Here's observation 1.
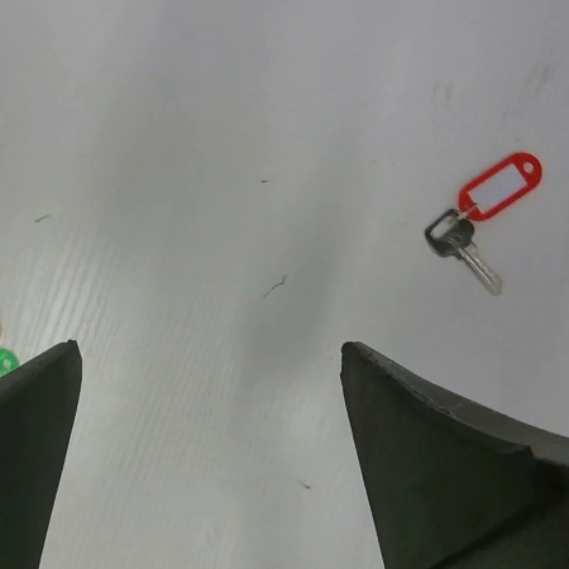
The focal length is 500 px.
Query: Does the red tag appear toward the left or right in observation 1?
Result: right
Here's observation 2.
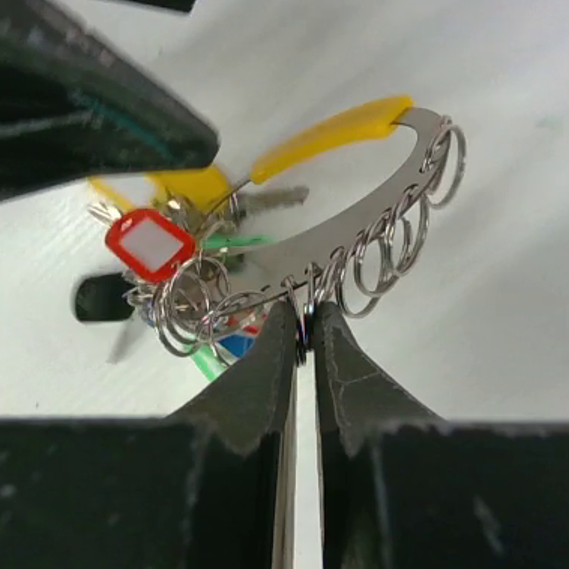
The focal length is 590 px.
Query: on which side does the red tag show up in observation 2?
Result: left
